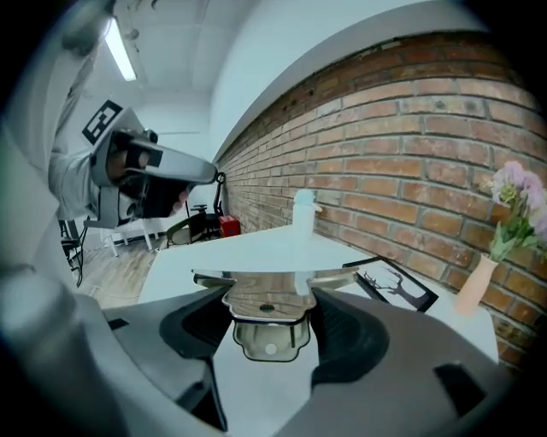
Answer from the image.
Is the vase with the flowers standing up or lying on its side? The vase is standing upright.
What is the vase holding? Pinkish-purple flowers with green leaves
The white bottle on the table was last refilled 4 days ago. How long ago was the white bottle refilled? It was last refilled 4 days ago.
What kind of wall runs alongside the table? A brick wall
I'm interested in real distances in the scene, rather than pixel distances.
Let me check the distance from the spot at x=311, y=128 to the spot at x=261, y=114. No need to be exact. Close to 520 mm.
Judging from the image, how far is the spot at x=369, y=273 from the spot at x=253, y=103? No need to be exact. Just about 912 mm.
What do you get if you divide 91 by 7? Dividing 91 by 7 gives 13.
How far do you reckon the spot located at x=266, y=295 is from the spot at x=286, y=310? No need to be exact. About 18 mm.
